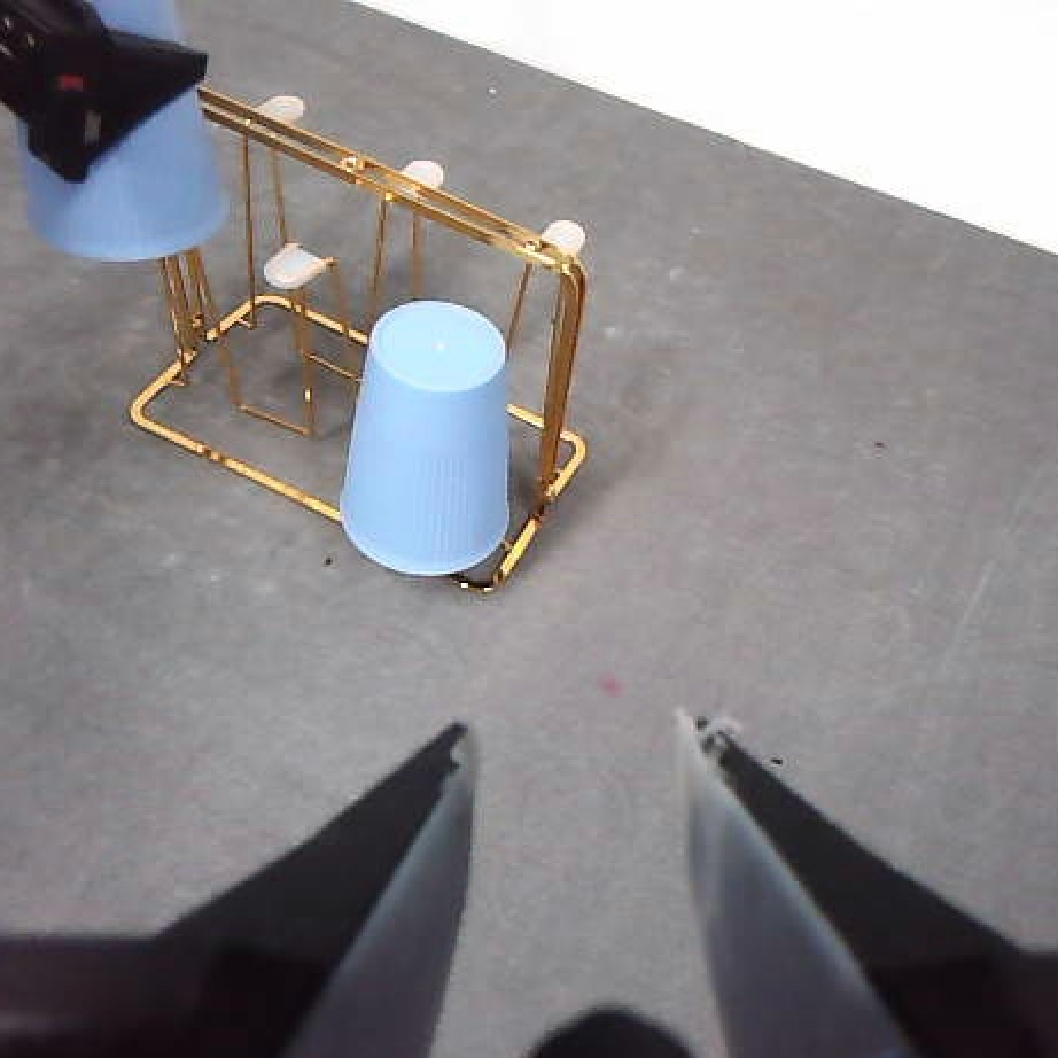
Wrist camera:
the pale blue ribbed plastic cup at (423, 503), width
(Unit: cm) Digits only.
6.7

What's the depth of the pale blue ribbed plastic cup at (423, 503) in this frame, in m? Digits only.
0.458

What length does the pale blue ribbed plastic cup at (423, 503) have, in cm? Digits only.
12.7

